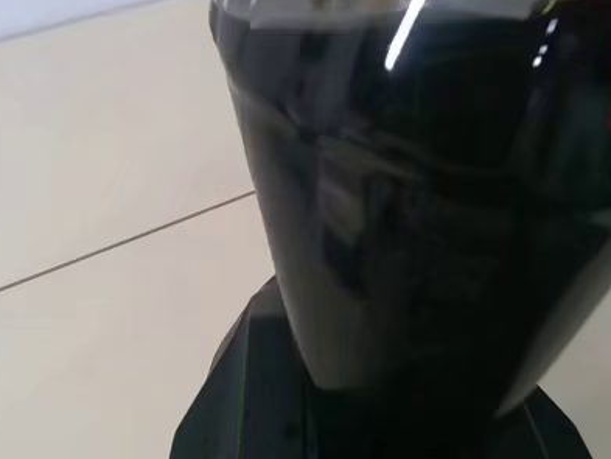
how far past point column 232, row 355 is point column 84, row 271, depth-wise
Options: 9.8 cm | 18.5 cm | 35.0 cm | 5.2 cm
18.5 cm
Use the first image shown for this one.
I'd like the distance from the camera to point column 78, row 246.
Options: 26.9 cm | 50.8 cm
26.9 cm
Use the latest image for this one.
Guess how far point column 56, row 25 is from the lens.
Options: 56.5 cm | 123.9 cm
56.5 cm
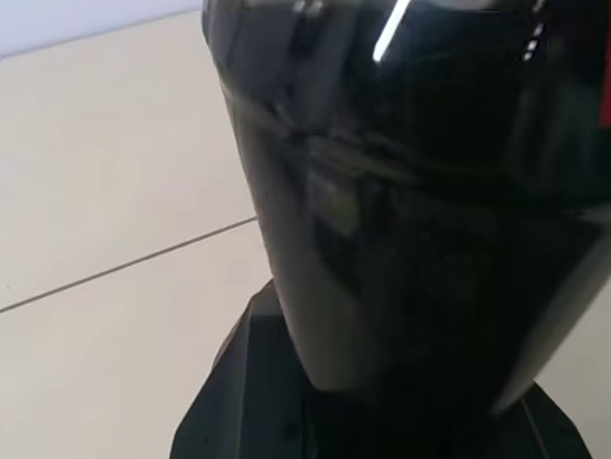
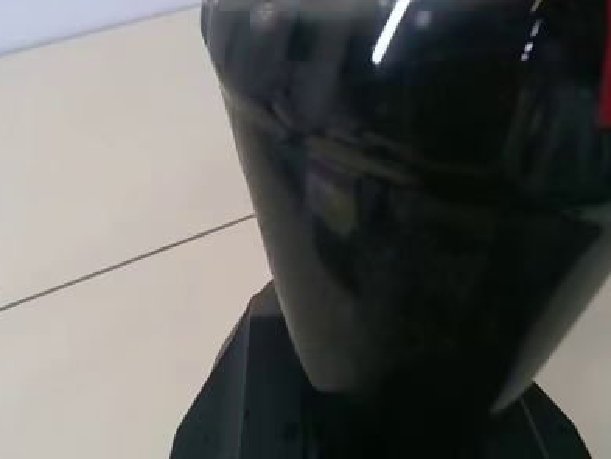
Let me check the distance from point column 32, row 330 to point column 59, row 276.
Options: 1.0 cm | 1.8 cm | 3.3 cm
3.3 cm
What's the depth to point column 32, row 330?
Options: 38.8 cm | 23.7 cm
23.7 cm
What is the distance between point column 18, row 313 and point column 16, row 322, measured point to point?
0.6 cm.
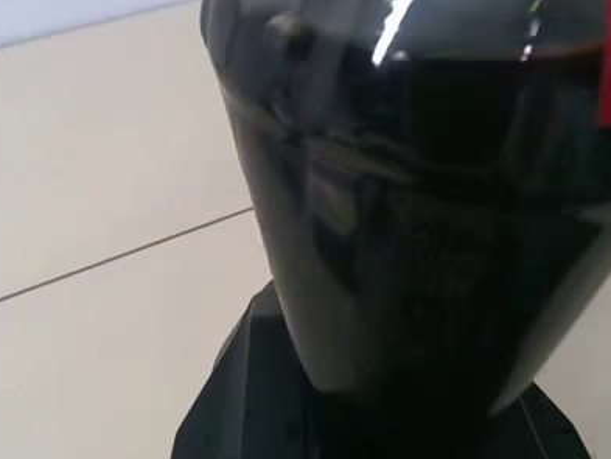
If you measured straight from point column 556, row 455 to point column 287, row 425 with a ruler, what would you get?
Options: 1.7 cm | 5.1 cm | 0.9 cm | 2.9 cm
2.9 cm
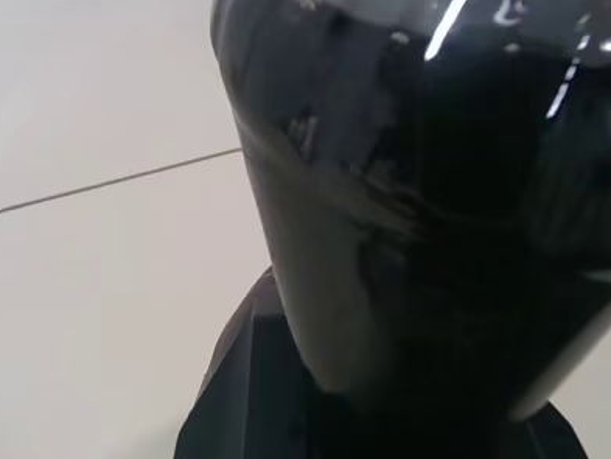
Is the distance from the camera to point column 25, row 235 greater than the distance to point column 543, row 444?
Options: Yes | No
Yes
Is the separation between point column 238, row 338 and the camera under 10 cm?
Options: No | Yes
Yes
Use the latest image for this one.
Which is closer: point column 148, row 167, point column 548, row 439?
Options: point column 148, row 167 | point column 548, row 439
point column 548, row 439
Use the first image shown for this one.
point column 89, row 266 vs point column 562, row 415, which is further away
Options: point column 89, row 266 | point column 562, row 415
point column 89, row 266
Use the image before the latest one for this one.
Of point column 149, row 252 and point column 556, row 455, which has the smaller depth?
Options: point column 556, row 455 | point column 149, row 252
point column 556, row 455
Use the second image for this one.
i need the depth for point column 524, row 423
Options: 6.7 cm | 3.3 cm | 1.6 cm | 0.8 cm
6.7 cm
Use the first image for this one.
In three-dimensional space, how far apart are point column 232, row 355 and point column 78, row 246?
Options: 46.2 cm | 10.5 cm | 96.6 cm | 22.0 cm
22.0 cm
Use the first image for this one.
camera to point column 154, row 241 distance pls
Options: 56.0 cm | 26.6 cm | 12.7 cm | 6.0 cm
26.6 cm
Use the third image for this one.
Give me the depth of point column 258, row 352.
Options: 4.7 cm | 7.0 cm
7.0 cm
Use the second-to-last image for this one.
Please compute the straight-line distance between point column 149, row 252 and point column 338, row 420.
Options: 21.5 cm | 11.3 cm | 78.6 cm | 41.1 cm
21.5 cm
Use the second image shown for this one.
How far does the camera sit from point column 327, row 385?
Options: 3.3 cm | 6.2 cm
6.2 cm
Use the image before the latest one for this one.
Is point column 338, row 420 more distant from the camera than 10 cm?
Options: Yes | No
No
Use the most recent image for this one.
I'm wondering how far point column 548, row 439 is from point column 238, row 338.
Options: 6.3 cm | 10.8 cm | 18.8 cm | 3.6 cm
3.6 cm
